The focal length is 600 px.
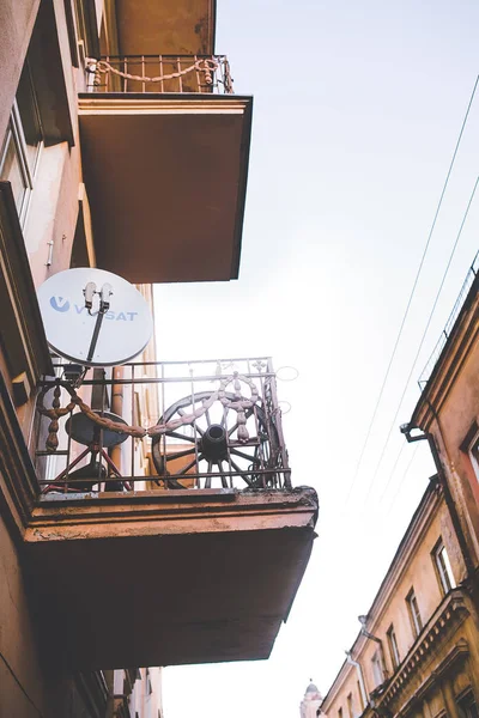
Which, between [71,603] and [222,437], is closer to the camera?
[71,603]

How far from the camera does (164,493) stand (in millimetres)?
4191

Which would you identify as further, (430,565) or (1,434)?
(430,565)

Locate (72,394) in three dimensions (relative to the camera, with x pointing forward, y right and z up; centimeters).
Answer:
(463, -129, -27)

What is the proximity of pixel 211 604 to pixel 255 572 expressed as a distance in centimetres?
63

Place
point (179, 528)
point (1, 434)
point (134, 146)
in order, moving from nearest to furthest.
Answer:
1. point (1, 434)
2. point (179, 528)
3. point (134, 146)

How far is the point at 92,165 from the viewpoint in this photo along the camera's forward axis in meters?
7.20

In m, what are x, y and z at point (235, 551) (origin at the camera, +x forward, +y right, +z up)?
(4.38, -0.03, -1.40)

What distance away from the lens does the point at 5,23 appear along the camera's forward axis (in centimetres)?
352

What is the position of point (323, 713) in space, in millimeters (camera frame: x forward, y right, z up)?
(31797, 4457, -18746)

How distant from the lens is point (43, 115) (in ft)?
19.1

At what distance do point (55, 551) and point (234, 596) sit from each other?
1638mm

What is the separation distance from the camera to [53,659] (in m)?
4.84

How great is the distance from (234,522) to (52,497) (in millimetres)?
1261

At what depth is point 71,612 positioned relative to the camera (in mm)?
4672

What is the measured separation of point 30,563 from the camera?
13.4ft

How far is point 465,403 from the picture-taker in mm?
12922

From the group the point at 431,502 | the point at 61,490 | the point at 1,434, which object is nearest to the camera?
the point at 1,434

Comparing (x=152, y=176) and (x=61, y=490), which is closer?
(x=61, y=490)

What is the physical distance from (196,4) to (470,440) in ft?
32.7

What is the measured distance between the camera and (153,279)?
372 inches

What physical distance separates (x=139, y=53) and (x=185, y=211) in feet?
13.9

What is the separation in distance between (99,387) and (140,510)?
4679 mm
